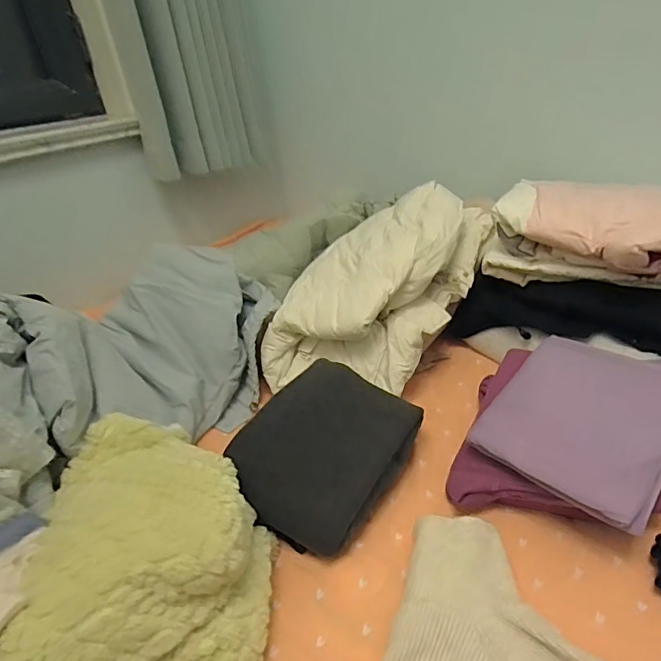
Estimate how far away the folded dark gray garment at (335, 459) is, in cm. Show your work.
Endpoints: (370, 383), (264, 526)
Real size ≈ 24.3 cm
Apparent size = √((370 - 264)² + (526 - 383)²) = 178 px
Focal length ≈ 490 px
Distance = focal length × real size / apparent size = 490 × 24.3 / 178 = 66.9 cm
